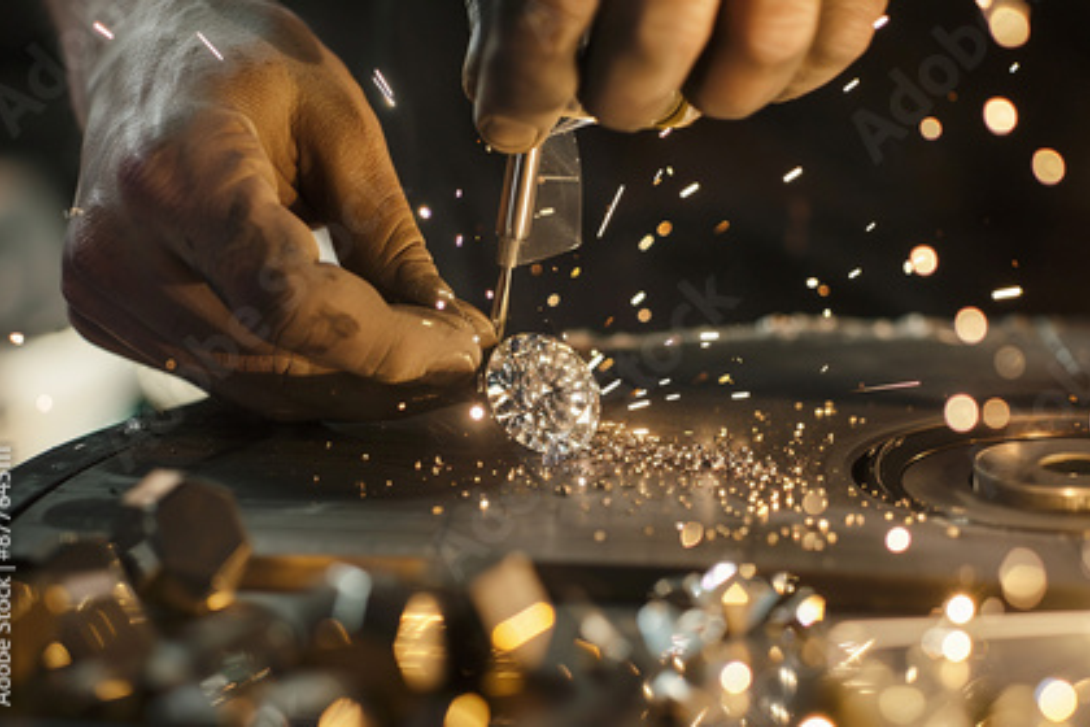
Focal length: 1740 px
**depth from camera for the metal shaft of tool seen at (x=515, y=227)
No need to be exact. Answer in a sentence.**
The camera sees the metal shaft of tool seen at (x=515, y=227) at a depth of 33 centimeters.

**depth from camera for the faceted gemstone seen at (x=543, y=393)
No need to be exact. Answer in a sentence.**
The camera sees the faceted gemstone seen at (x=543, y=393) at a depth of 31 centimeters.

